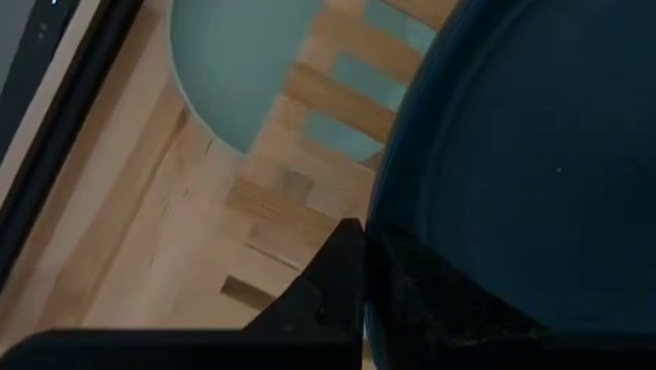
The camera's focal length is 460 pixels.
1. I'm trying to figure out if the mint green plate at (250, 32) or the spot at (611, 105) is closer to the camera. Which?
the spot at (611, 105)
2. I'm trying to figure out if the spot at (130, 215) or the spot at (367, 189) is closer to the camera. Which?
the spot at (367, 189)
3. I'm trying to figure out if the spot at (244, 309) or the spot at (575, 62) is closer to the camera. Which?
the spot at (575, 62)
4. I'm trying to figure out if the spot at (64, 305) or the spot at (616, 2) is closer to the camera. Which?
the spot at (616, 2)
